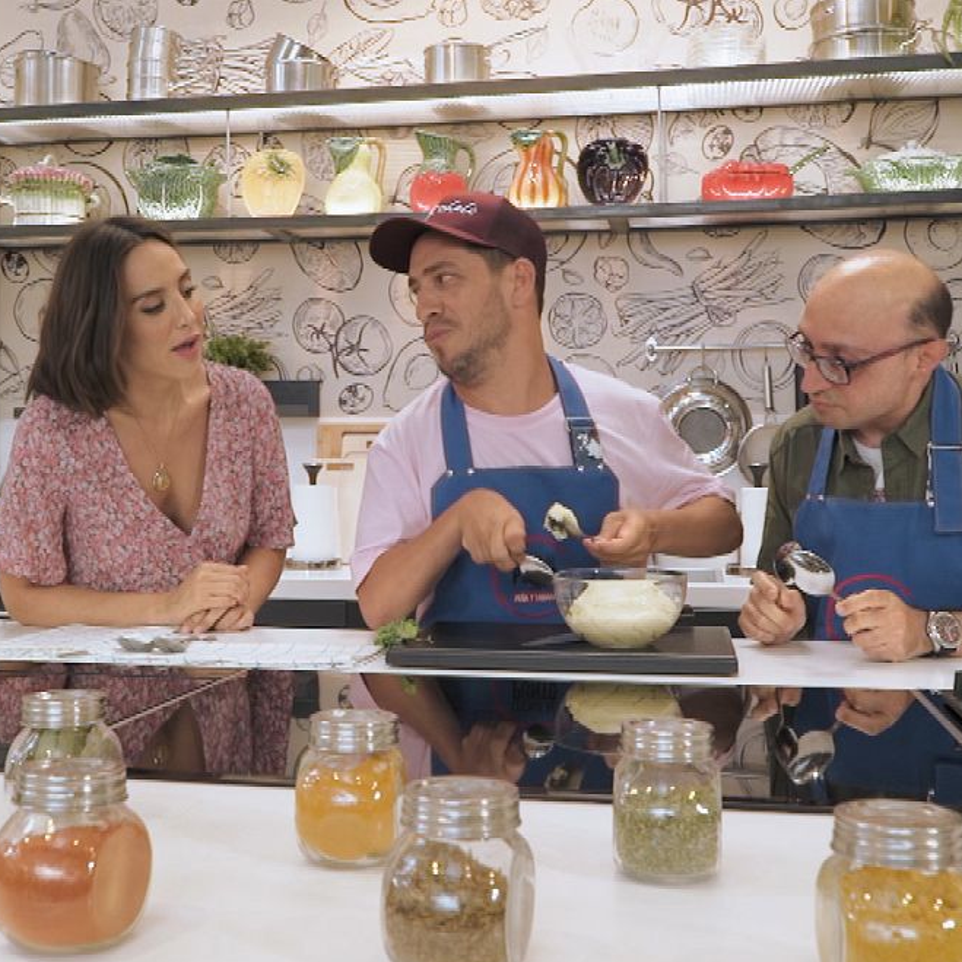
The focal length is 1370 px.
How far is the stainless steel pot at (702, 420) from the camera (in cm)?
422.3
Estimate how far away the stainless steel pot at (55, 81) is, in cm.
433.2
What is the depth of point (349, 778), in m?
1.028
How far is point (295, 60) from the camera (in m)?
4.223
